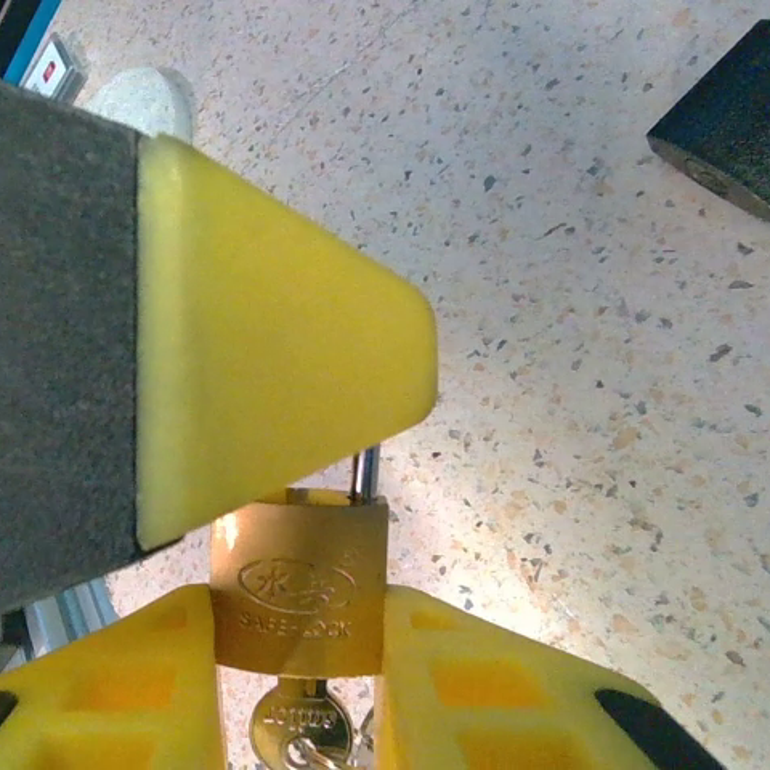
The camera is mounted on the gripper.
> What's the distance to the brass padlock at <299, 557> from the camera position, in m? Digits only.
0.086
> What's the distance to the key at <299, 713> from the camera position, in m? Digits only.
0.089
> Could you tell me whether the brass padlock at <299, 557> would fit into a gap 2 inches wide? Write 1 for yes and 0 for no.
1
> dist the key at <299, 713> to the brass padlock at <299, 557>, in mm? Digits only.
23
